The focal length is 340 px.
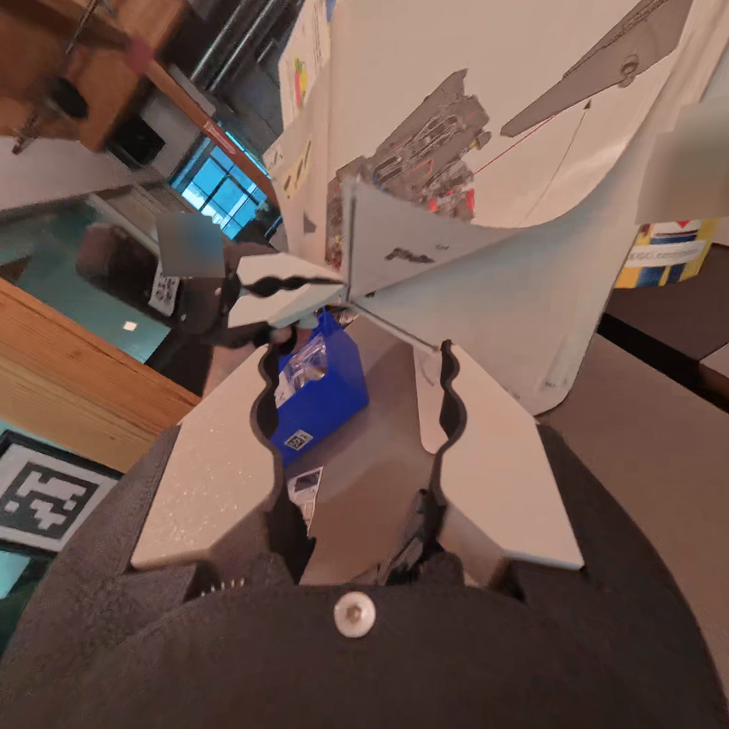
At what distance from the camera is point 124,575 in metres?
0.06

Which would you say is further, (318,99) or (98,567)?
(318,99)

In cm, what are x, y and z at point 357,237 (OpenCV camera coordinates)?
(-0.4, -6.4, 17.6)

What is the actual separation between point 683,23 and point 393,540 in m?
0.39

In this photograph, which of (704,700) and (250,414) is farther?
(250,414)

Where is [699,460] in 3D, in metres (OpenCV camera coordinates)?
(0.221, 0.064, 0.227)

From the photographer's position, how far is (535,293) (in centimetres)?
18.7

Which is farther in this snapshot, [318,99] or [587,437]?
[318,99]

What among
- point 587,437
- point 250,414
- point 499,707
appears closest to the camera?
point 499,707

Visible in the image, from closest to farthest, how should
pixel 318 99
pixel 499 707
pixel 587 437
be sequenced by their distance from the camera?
1. pixel 499 707
2. pixel 587 437
3. pixel 318 99

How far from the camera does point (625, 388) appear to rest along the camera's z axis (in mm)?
287

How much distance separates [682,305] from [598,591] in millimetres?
345

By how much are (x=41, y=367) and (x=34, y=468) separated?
0.29 meters

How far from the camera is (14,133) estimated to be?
332.3cm

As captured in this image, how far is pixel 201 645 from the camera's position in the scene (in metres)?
0.04

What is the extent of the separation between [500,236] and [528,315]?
0.06 m

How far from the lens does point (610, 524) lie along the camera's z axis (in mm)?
66

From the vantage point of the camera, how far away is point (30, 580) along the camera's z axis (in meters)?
2.56

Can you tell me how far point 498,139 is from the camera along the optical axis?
18.9cm

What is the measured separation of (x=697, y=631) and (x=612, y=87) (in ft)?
0.62

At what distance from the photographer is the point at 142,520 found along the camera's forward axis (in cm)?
6.4

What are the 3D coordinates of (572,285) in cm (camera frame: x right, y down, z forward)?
(10.2, -3.9, 17.3)

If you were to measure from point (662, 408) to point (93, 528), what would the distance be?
0.34 metres
